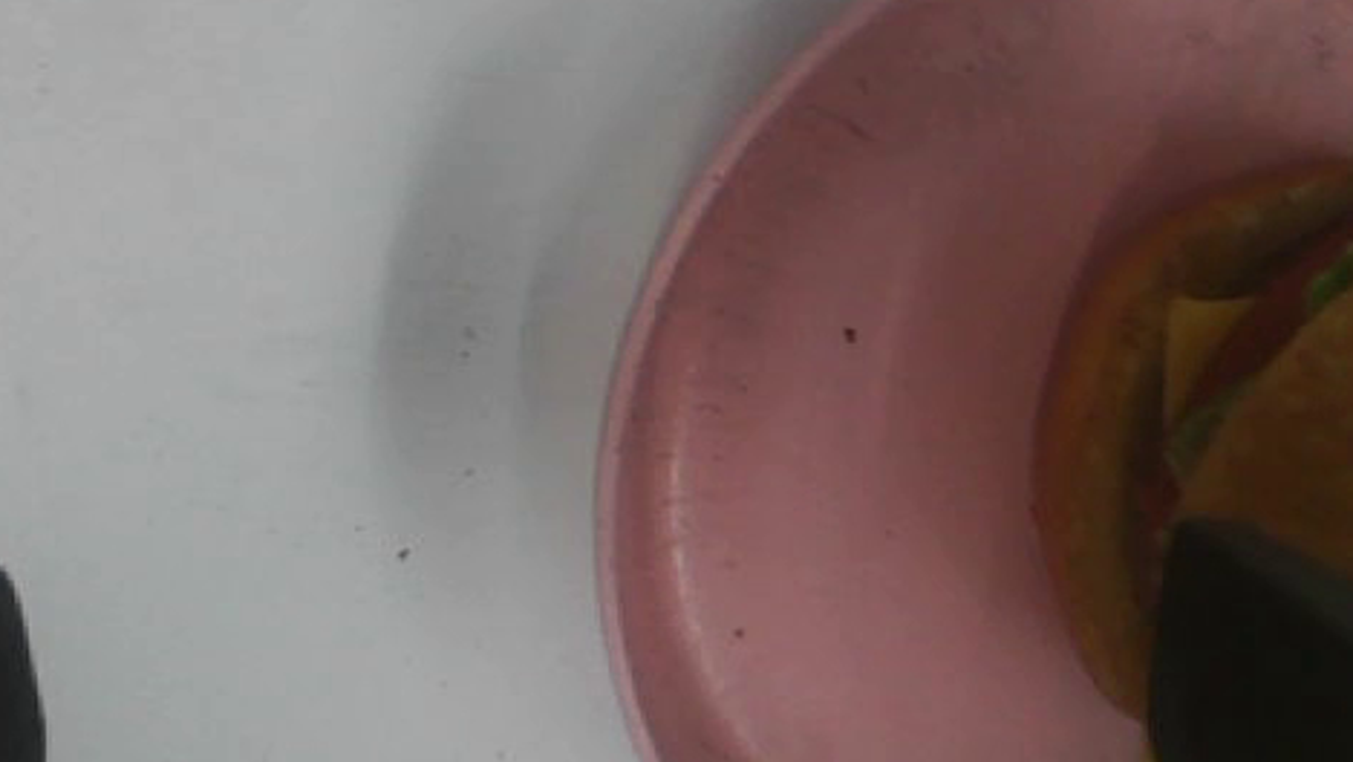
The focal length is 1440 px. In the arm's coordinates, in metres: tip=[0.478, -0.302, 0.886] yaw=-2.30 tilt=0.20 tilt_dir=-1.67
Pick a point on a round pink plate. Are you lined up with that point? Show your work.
Round pink plate: pixel (852, 590)
Going straight down, the gripper lands at: (423, 271)
Error right in the picture ≈ 0.075 m
Error up in the picture ≈ -0.058 m
Picture right, in the arm's axes = (cos(yaw), sin(yaw)) = (cos(-2.30), sin(-2.30)) = (-0.666, -0.746)
Picture up, in the arm's axes = (-sin(yaw), cos(yaw)) = (0.746, -0.666)
Move = error right × picture right + error up × picture up = 0.075 × (-0.666, -0.746) + (-0.058) × (0.746, -0.666) = (-0.093, -0.017) m
Target = tip + move = (0.478, -0.302) + (-0.093, -0.017) = (0.385, -0.319) m
Distance to move = √((-0.093)² + (-0.017)²) = 0.095 m
Lined up (within 0.02 m)? 0.095 ≥ 0.02, so no
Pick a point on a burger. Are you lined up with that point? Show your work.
Burger: pixel (1342, 414)
Going straight down, the gripper lands at: (423, 271)
Error right in the picture ≈ 0.112 m
Error up in the picture ≈ -0.002 m
Picture right, in the arm's axes = (cos(yaw), sin(yaw)) = (cos(-2.30), sin(-2.30)) = (-0.666, -0.746)
Picture up, in the arm's axes = (-sin(yaw), cos(yaw)) = (0.746, -0.666)
Move = error right × picture right + error up × picture up = 0.112 × (-0.666, -0.746) + (-0.002) × (0.746, -0.666) = (-0.076, -0.082) m
Target = tip + move = (0.478, -0.302) + (-0.076, -0.082) = (0.402, -0.384) m
Distance to move = √((-0.076)² + (-0.082)²) = 0.112 m
Lined up (within 0.02 m)? 0.112 ≥ 0.02, so no
